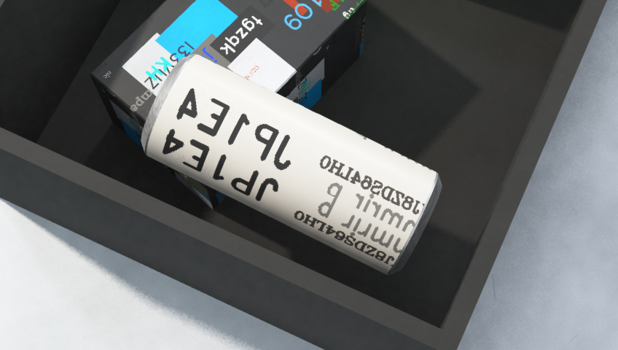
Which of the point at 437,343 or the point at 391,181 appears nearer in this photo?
the point at 437,343

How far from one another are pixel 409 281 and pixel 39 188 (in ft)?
0.645

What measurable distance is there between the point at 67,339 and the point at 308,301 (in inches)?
6.35

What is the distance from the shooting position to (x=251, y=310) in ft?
1.855

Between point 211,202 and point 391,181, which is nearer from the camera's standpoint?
point 391,181

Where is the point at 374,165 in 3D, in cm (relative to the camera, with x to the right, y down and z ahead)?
(2.9, -0.4, 49.0)

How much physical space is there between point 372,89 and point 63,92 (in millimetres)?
174

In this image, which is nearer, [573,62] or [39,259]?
[573,62]

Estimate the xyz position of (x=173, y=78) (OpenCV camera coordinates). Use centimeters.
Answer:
(-6.1, -4.3, 49.0)

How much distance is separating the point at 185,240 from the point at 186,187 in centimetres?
12.0

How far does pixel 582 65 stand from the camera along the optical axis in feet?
2.043

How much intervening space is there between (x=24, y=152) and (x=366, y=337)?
0.173m

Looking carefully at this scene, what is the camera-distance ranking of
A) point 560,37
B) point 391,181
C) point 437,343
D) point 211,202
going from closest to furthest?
point 437,343 → point 391,181 → point 211,202 → point 560,37

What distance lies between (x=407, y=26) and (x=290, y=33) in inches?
3.94

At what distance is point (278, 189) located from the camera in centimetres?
48.9

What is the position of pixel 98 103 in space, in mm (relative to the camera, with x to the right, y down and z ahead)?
(-118, -40, 615)

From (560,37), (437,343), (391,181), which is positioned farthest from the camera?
(560,37)

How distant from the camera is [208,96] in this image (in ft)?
1.604

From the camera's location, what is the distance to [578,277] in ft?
1.910

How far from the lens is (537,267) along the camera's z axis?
23.00 inches

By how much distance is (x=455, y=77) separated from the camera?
618 mm

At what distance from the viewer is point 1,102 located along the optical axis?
1.793 ft

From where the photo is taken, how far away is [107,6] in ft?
2.040
